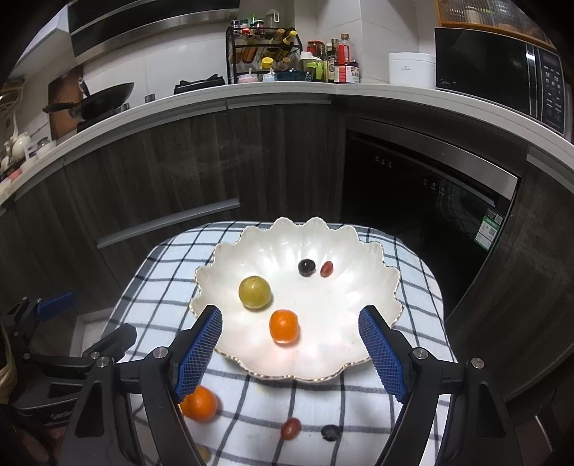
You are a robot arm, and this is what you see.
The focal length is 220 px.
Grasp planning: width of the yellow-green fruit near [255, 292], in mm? 47
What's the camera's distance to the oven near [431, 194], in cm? 46.2
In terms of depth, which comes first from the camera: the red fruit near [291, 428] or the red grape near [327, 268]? red fruit
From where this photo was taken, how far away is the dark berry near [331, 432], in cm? 17.2
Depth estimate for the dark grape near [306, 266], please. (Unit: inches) 14.4
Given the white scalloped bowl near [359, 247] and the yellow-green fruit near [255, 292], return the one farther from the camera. white scalloped bowl
